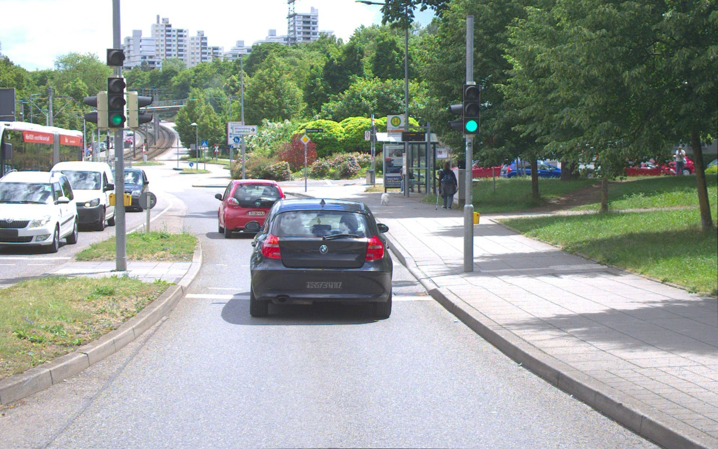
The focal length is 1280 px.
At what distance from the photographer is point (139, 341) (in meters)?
12.7

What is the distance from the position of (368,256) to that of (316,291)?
70 centimetres

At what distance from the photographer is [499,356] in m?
12.2

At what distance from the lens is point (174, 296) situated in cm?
1644

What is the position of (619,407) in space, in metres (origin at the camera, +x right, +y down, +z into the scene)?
(1.81, 1.29, 8.84)

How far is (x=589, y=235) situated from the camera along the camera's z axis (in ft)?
88.1

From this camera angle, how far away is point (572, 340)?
40.9 ft

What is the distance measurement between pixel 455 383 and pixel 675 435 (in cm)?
307

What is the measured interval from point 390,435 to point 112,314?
6.31 m

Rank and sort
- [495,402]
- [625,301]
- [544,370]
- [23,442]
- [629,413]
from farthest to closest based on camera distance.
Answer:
[625,301]
[544,370]
[495,402]
[629,413]
[23,442]

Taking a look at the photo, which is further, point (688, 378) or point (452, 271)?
point (452, 271)

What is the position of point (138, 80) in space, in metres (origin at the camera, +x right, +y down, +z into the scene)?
(-3.59, -2.28, 21.12)

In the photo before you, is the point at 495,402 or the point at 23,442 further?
the point at 495,402

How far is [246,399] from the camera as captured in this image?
9.84 meters

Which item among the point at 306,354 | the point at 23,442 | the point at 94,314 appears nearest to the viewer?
the point at 23,442

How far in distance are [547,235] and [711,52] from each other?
778 centimetres

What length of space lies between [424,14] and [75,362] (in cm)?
4216

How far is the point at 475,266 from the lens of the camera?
22.3m

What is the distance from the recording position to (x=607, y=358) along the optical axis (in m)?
11.1

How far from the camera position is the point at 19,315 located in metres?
13.4

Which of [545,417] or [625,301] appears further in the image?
[625,301]

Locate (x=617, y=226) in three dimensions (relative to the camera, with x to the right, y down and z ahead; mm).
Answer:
(5603, 146, 27567)

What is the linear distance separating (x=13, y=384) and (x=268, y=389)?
79.2 inches
